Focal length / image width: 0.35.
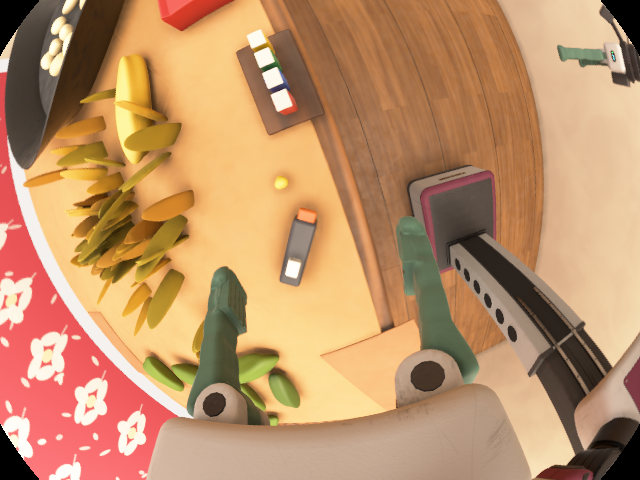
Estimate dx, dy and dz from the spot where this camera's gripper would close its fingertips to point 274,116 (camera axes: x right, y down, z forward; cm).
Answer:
(-5.5, -17.2, 11.6)

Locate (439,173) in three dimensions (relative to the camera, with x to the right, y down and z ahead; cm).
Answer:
(54.5, -30.3, 88.3)

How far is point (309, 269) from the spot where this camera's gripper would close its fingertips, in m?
0.22

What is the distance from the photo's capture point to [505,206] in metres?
1.00

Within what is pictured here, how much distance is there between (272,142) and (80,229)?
15.00 inches

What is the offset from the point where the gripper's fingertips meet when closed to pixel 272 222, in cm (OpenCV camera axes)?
(-6.7, -3.9, 18.7)

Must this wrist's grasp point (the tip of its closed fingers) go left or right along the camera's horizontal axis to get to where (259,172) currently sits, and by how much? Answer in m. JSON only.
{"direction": "left", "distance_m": 0.081}

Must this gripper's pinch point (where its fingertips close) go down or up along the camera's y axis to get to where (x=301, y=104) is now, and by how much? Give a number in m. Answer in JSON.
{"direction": "up", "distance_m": 0.184}

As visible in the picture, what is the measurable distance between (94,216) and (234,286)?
39.9cm

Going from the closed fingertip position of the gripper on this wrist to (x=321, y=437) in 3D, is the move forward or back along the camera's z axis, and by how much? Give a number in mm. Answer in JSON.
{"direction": "back", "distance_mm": 104}

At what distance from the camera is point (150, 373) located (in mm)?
493

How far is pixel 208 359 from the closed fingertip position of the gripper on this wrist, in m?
0.08

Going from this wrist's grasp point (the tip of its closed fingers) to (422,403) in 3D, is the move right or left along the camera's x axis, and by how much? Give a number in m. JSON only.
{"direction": "right", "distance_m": 0.024}

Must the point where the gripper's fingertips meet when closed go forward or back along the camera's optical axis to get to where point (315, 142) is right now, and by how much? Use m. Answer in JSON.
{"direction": "forward", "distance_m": 0.137}

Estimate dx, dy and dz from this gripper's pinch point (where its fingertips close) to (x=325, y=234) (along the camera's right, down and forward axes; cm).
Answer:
(1.1, -2.2, 19.3)

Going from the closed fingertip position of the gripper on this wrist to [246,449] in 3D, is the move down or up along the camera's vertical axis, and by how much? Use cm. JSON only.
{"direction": "down", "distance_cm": 3.0}

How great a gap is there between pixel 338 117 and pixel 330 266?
790 mm

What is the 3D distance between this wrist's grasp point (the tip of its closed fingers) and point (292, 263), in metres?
0.17

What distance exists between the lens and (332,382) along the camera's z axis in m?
0.51

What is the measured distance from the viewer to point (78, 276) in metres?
0.42
